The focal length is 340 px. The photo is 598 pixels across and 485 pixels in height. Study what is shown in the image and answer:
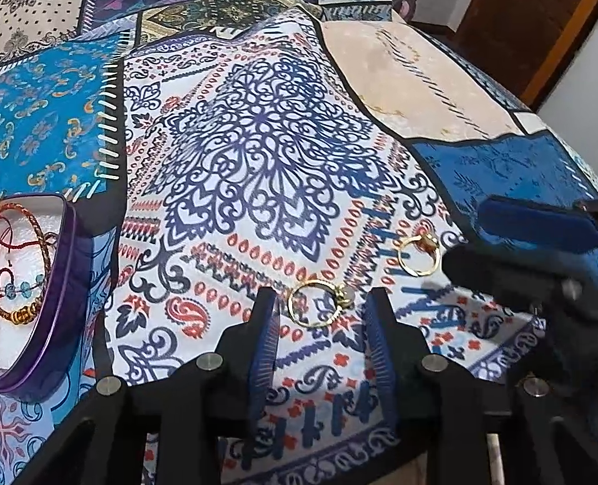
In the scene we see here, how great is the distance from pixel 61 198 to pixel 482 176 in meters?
0.234

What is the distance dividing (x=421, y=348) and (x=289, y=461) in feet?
0.173

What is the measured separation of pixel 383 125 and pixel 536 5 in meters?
1.832

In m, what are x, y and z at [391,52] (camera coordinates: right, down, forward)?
(0.088, -0.183, 0.285)

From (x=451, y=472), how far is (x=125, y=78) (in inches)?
11.09

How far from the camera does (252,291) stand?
5.01 inches

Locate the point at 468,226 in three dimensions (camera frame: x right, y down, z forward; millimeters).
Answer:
(85, -7, 157)

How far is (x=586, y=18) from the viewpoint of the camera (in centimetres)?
59.8

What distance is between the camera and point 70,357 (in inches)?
4.96

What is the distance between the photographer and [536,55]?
122.5cm

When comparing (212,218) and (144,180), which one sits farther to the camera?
(144,180)

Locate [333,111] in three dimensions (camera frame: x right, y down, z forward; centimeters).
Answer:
(2.0, -7.7, 19.1)

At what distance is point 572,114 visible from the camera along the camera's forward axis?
82.6 centimetres

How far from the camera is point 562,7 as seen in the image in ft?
3.119

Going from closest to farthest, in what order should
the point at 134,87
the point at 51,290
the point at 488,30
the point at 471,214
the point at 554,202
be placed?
the point at 51,290 < the point at 471,214 < the point at 554,202 < the point at 134,87 < the point at 488,30

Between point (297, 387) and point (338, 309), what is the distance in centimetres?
3.5

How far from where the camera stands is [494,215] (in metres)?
0.129

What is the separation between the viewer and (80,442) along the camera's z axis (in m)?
0.055

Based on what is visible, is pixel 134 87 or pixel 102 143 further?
pixel 134 87

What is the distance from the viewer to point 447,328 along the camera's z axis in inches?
4.75

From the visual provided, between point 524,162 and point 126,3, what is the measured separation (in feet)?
1.977

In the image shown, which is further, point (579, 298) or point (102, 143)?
point (102, 143)

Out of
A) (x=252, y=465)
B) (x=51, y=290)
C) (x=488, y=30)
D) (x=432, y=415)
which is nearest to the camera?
(x=432, y=415)
